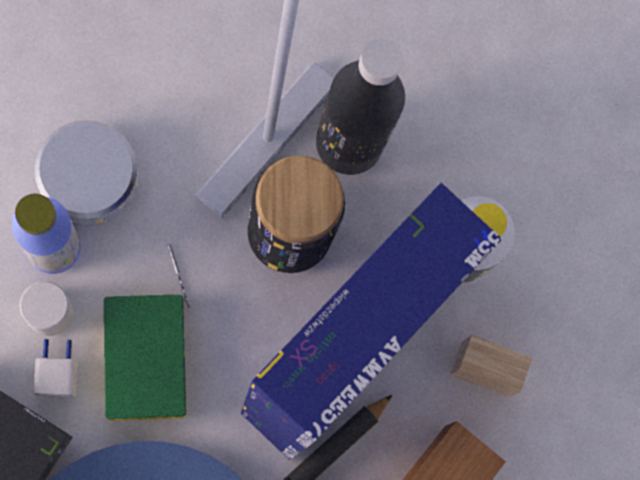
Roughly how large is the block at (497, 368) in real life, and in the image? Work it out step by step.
Physical size ≈ 5.8 cm
Opposite edges: (458, 353), (524, 379)
Apparent size = √((524 − 458)² + (379 − 353)²) = 71 px
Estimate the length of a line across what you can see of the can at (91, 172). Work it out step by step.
Physical size ≈ 8.7 cm
Opposite edges: (50, 135), (127, 206)
Apparent size = √((127 − 50)² + (206 − 135)²) = 105 px
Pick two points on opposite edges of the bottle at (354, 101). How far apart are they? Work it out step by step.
Physical size ≈ 5.8 cm
Opposite edges: (329, 90), (396, 121)
Apparent size = √((396 − 329)² + (121 − 90)²) = 74 px
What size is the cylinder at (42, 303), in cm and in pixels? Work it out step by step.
Physical size ≈ 4.5 cm
Opposite edges: (31, 286), (61, 331)
Apparent size = √((61 − 31)² + (331 − 286)²) = 54 px
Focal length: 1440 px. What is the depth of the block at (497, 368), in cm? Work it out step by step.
Depth = focal length × physical size ÷ apparent size = 1440 × 5.8 ÷ 71 = 117.6 cm
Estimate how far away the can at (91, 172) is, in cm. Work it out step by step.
Depth = focal length × physical size ÷ apparent size = 1440 × 8.7 ÷ 105 = 119.3 cm
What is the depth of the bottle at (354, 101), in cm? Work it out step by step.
Depth = focal length × physical size ÷ apparent size = 1440 × 5.8 ÷ 74 = 112.9 cm
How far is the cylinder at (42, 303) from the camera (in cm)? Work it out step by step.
Depth = focal length × physical size ÷ apparent size = 1440 × 4.5 ÷ 54 = 120.0 cm
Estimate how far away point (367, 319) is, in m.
0.94
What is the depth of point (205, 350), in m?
1.21
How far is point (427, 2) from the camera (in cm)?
129.1
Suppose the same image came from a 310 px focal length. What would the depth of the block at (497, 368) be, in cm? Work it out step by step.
Depth = focal length × physical size ÷ apparent size = 310 × 5.8 ÷ 71 = 25.3 cm
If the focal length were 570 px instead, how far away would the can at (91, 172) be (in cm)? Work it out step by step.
Depth = focal length × physical size ÷ apparent size = 570 × 8.7 ÷ 105 = 47.2 cm
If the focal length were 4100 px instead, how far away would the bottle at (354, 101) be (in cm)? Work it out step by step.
Depth = focal length × physical size ÷ apparent size = 4100 × 5.8 ÷ 74 = 321.4 cm
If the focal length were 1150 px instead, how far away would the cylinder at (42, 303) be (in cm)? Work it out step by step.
Depth = focal length × physical size ÷ apparent size = 1150 × 4.5 ÷ 54 = 95.8 cm
